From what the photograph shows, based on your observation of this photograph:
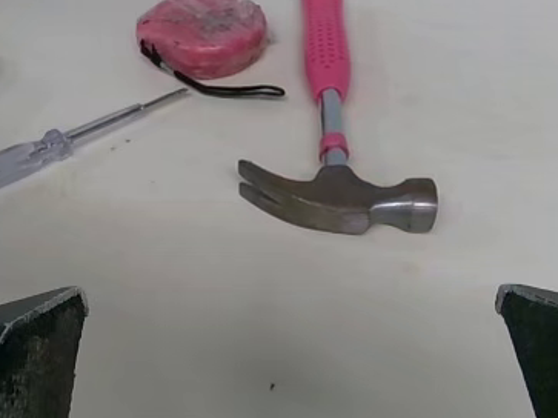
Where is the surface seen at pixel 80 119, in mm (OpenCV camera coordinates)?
(-86, -39, 262)

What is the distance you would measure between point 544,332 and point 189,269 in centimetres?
13.6

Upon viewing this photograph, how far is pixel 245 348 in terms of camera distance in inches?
7.24

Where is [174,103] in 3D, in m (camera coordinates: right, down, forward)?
(-0.047, -0.046, 0.273)

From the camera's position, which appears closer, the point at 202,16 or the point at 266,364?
the point at 266,364

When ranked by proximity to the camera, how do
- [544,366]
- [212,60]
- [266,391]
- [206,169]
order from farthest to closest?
[212,60] → [206,169] → [266,391] → [544,366]

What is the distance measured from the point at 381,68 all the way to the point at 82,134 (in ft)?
0.460

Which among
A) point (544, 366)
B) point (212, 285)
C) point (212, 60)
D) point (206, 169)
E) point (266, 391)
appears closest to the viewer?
point (544, 366)

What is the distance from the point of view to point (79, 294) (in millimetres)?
97

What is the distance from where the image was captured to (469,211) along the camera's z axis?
0.229 metres

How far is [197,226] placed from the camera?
221 mm

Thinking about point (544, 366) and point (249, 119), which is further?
point (249, 119)

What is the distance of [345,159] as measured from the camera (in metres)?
0.242

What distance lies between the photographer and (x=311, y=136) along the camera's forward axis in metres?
0.258

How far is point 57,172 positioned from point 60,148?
0.012 m

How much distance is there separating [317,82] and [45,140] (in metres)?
0.119

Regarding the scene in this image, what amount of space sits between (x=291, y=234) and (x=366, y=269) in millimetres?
30

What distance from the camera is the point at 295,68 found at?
29.4cm

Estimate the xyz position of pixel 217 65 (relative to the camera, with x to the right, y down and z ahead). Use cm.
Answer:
(-2.9, -6.6, 28.8)

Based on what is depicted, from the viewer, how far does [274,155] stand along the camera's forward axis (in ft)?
0.818

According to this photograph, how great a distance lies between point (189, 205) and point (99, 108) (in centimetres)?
7.4

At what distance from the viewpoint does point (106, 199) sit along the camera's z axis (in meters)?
0.230

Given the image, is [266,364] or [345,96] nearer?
[266,364]
